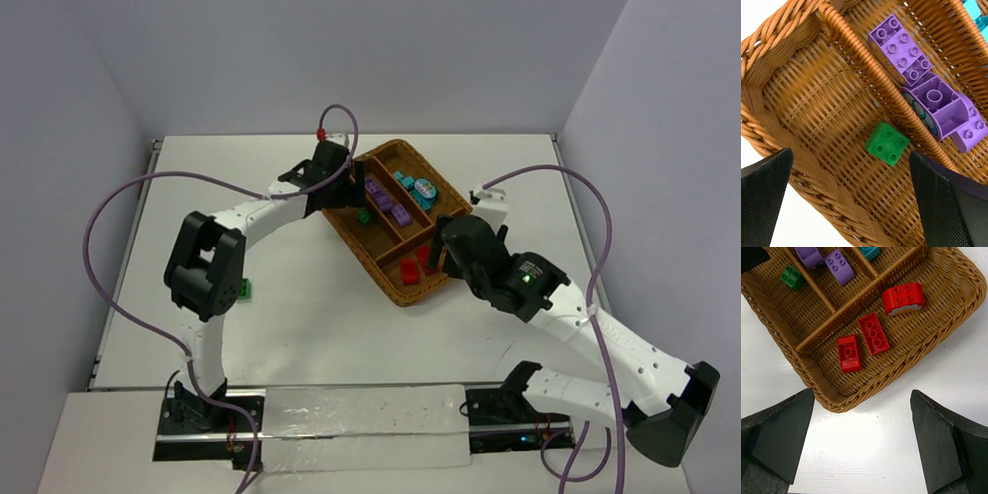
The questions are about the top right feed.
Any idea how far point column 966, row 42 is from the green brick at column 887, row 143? 11.4 centimeters
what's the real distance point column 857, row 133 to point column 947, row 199 13.2 centimeters
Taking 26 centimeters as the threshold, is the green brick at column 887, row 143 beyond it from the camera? No
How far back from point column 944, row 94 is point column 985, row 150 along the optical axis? 5.9 centimeters
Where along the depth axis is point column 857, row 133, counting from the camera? 21.0 centimeters
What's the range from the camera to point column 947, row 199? 8.6 centimeters
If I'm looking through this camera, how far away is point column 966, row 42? 19.1 centimeters
